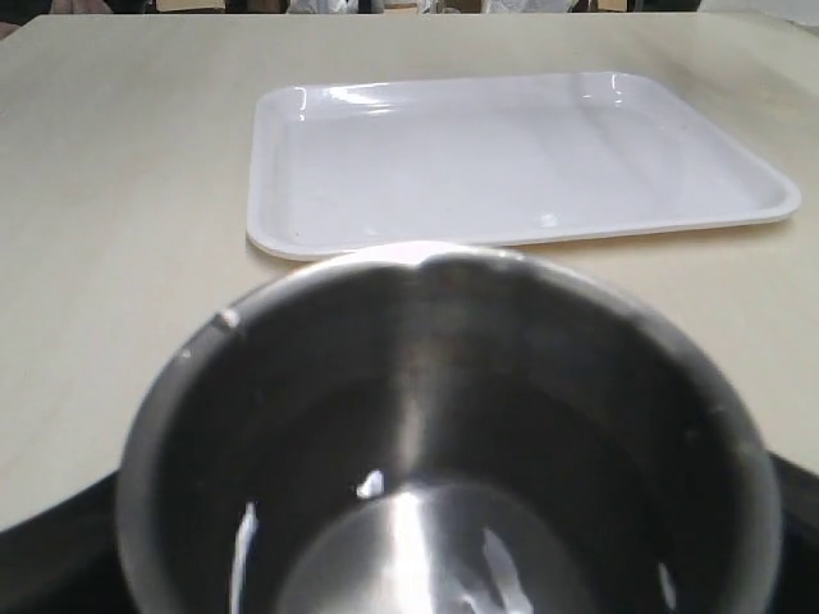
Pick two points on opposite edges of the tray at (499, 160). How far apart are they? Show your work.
True size ≈ 26.5 cm
Edge pixels: (251, 176), (741, 145)
Apparent size = √((741 − 251)² + (176 − 145)²) = 491 px
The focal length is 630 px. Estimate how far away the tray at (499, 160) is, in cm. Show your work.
Distance = focal length × true size / apparent size = 630 × 26.5 / 491 = 34.0 cm
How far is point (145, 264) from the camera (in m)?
0.269
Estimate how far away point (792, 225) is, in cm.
30.7
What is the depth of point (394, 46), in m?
0.524
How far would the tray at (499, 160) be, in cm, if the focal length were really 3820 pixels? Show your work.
Distance = focal length × true size / apparent size = 3820 × 26.5 / 491 = 206.2 cm
